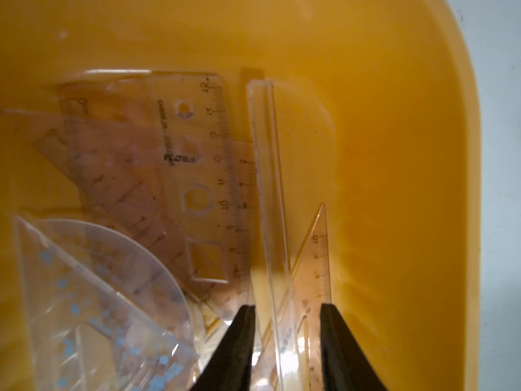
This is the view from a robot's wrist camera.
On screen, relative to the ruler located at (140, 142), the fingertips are lower.
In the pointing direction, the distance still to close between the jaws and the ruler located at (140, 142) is 3.1 cm.
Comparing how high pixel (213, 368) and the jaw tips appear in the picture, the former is lower.
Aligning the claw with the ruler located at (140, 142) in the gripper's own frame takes 6.4 cm left and 6.0 cm up.
